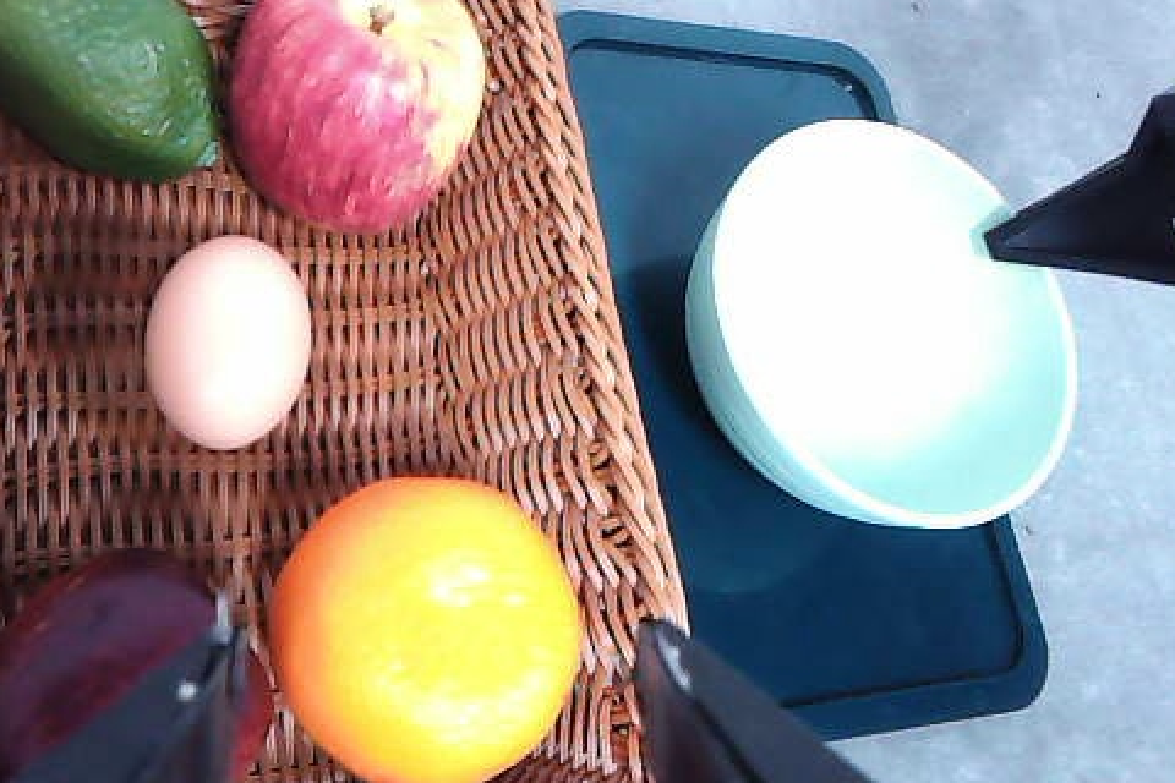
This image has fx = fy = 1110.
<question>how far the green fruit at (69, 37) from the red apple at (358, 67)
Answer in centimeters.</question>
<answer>7.3 cm</answer>
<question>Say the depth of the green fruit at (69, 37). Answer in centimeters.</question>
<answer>28.3 cm</answer>
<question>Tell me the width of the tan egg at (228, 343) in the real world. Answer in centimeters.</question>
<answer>4.2 cm</answer>
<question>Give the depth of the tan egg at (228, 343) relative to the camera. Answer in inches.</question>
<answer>11.2 in</answer>
